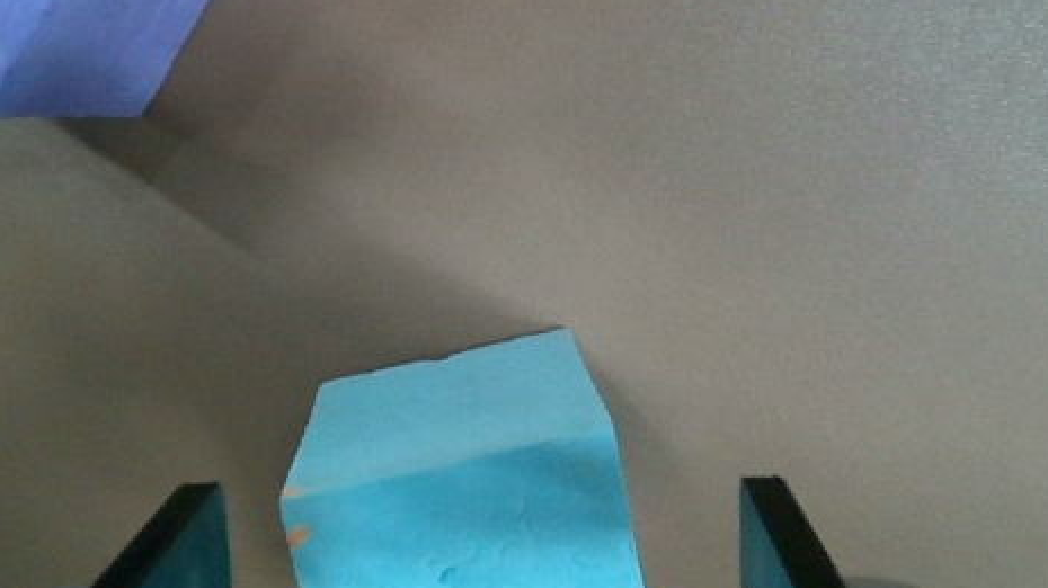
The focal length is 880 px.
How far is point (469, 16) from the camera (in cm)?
20.4
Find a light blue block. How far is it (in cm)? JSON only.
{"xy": [456, 508], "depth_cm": 15.5}
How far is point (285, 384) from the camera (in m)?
0.217
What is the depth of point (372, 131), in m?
0.208
